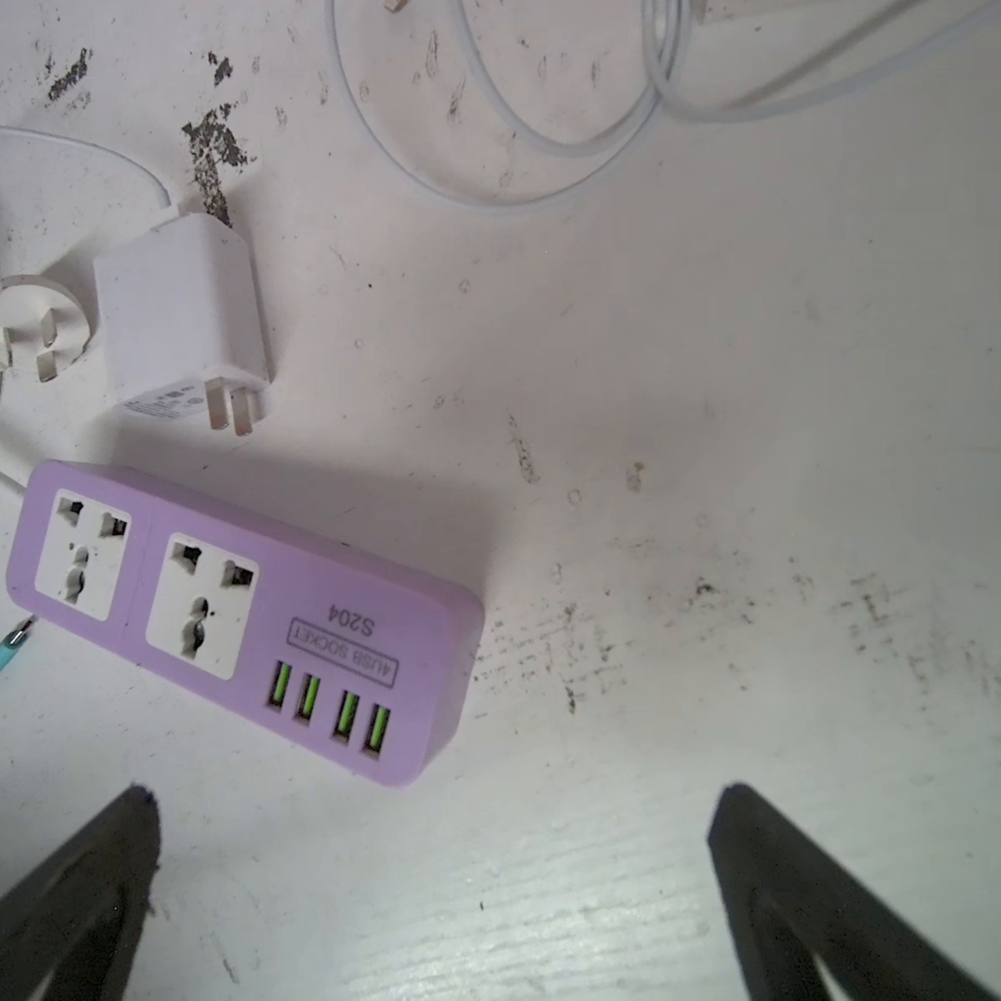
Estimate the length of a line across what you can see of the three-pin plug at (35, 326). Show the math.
Real span ≈ 3.8 cm
Edges: (16, 374), (53, 282)
Span in the image = √((53 − 16)² + (374 − 282)²) = 99 px
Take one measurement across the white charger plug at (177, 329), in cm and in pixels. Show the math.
Real span ≈ 5.2 cm
Edges: (105, 339), (261, 318)
Span in the image = √((261 − 105)² + (339 − 318)²) = 157 px
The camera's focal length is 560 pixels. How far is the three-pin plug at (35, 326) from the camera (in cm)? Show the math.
Depth = focal length × real span ÷ span in the image = 560 × 3.8 ÷ 99 = 21.5 cm
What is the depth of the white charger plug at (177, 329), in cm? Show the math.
Depth = focal length × real span ÷ span in the image = 560 × 5.2 ÷ 157 = 18.5 cm
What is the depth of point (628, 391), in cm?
16.4
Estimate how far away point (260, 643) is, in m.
0.161
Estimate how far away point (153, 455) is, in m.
0.215
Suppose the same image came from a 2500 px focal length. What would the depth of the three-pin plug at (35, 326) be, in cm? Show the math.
Depth = focal length × real span ÷ span in the image = 2500 × 3.8 ÷ 99 = 96.0 cm
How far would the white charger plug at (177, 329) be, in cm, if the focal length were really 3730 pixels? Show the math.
Depth = focal length × real span ÷ span in the image = 3730 × 5.2 ÷ 157 = 123.5 cm
